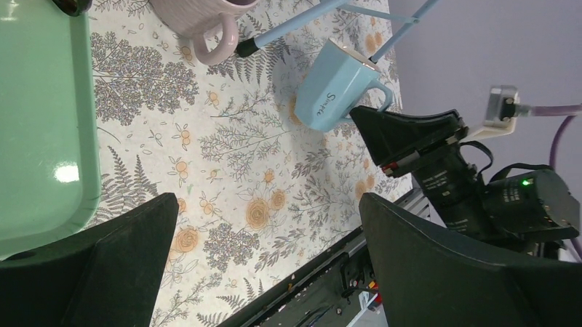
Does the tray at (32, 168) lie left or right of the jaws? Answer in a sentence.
The tray is positioned to the gripper's left.

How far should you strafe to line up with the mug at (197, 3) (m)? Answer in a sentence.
The side offset from the fingertips to the mug at (197, 3) works out to 0.072 metres left.

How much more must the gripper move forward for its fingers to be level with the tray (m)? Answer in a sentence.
Moving straight along its axis, the tool tip reaches the level of the tray after 0.073 metres.

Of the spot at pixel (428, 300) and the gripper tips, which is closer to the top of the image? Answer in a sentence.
The gripper tips are closer to the top edge than the spot at pixel (428, 300).

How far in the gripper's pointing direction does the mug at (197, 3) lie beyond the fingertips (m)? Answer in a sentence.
The remaining forward travel before the fingers are even with the mug at (197, 3) is 0.221 metres.

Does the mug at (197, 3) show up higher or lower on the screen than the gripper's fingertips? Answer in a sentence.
In the picture, the mug at (197, 3) appears higher than the gripper's fingertips.

